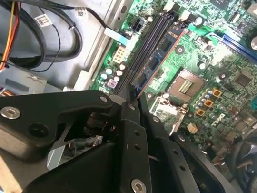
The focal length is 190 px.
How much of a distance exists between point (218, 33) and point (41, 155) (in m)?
0.24

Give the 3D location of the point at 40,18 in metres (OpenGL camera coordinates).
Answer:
(-0.106, 0.093, -0.226)

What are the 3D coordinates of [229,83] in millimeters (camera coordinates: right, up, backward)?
(145, 19, -271)

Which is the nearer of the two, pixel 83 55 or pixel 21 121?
pixel 21 121

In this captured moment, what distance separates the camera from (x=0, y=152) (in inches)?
2.50

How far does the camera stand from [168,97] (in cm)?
27.7

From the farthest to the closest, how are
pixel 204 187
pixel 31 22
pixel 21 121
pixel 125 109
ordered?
pixel 31 22 → pixel 125 109 → pixel 204 187 → pixel 21 121

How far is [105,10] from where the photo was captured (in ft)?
0.77

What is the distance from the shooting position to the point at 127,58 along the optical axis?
0.24 metres

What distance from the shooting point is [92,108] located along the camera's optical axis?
0.10 meters

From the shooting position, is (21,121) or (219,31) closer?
(21,121)

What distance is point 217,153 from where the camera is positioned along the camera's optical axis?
11.94 inches

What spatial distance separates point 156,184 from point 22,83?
0.20 m

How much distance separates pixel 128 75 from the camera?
0.25m

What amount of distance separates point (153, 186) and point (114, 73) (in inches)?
7.61

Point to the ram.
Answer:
[157, 59]

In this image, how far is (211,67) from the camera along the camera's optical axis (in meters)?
0.26

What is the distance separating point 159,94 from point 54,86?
155 millimetres
